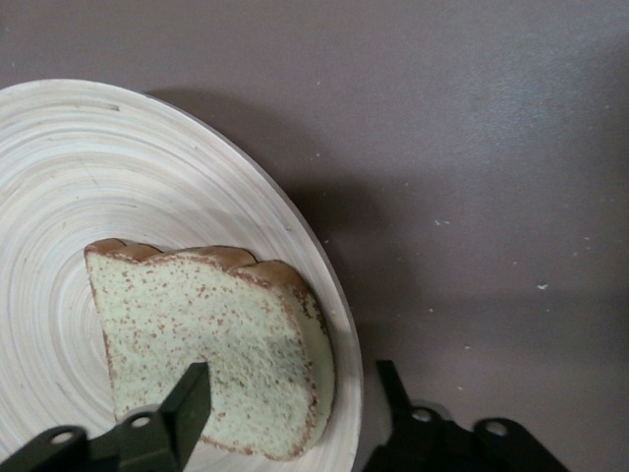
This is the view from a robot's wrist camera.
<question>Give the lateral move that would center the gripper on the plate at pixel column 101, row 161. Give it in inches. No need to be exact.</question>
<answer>left by 4</answer>
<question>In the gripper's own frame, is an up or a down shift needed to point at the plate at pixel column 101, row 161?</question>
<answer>up</answer>
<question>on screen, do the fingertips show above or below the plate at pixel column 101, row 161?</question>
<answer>below</answer>
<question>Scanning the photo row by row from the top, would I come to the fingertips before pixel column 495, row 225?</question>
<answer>no</answer>
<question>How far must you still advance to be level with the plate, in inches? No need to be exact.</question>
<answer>2</answer>
